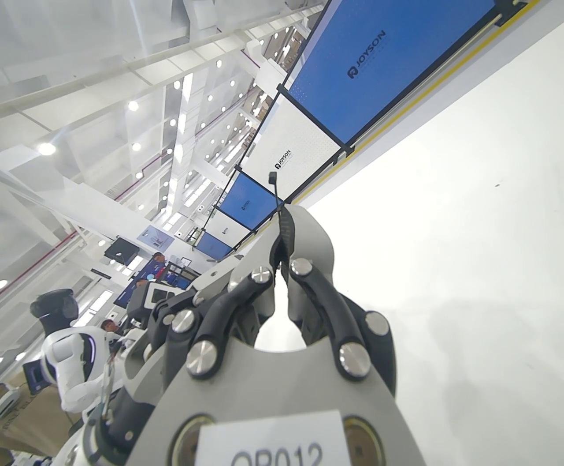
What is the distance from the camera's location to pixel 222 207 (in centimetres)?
400.8

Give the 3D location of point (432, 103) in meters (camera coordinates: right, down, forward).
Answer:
(1.101, -0.887, 1.483)

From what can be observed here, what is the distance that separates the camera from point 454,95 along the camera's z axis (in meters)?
1.328

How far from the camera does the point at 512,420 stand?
11.2 centimetres

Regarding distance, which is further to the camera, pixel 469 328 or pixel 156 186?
pixel 156 186

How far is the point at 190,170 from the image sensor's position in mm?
7138

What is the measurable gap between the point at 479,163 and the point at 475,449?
0.831 ft

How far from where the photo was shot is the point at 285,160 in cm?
283.3

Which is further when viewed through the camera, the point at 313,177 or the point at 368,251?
the point at 313,177

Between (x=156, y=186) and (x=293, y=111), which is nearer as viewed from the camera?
(x=293, y=111)

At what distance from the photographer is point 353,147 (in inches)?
90.69

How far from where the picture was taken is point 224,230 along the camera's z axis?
441.9cm

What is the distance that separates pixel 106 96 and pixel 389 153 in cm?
698.6

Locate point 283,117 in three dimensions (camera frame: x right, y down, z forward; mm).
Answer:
(-18, -1278, 2404)

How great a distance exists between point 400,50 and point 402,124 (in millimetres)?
601

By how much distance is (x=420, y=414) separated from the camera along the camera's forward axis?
0.147 meters

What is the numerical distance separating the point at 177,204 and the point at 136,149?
2.169 meters
